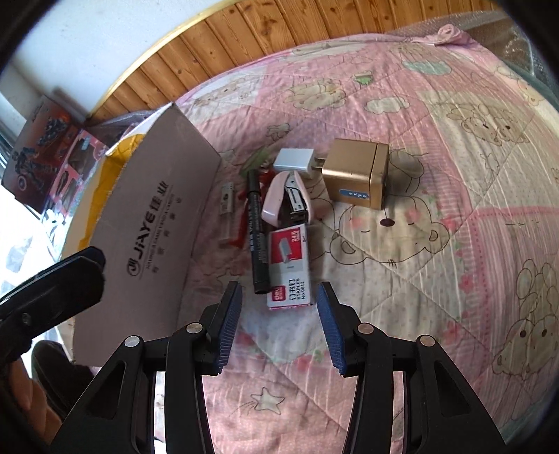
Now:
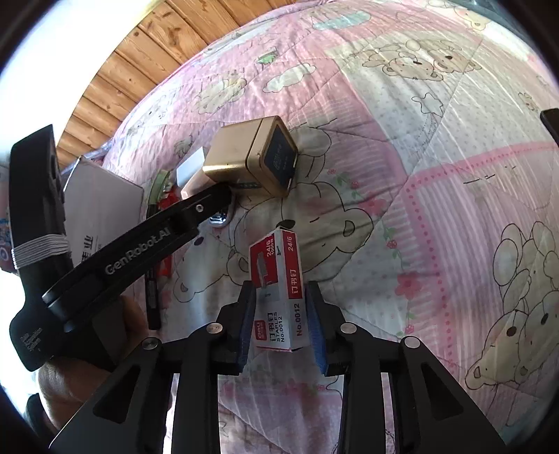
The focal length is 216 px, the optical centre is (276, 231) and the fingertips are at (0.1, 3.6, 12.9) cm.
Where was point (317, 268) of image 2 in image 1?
[410, 259]
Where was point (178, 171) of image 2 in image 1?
[280, 154]
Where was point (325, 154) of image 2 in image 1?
[420, 178]
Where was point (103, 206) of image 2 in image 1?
[183, 159]
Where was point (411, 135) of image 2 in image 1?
[477, 182]
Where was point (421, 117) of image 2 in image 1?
[484, 171]
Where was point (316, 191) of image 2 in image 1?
[413, 203]
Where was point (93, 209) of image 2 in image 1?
[174, 157]
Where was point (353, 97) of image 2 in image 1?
[440, 140]
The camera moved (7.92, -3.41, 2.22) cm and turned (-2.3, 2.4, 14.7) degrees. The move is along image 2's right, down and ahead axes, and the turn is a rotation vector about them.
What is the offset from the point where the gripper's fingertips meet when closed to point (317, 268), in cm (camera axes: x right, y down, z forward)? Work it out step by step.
In image 1: (410, 259)
Lens distortion: too large to triangulate
Estimated depth ≈ 13.6 cm
Right of the camera = (x - centre x) · depth / focal length = (317 - 276) · 13.6 / 216 = 2.6 cm
Down from the camera = (y - centre y) · depth / focal length = (268 - 231) · 13.6 / 216 = 2.3 cm
From the fingertips = (right, down, depth) - fingertips = (2.6, 2.3, 13.6) - (0.1, 3.6, 12.9) = (2.5, -1.3, 0.7) cm
Is that point where the fingertips would close? maybe
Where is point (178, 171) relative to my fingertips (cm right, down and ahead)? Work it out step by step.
In image 1: (280, 154)
Lens distortion: too large to triangulate
Estimated depth ≈ 21.5 cm
Right of the camera ≈ -11.0 cm
Down from the camera ≈ -6.7 cm
From the fingertips = (right, down, depth) - fingertips = (-11.0, -6.7, 21.5) - (0.1, 3.6, 12.9) = (-11.1, -10.3, 8.6) cm
Is that point where the fingertips would close? no
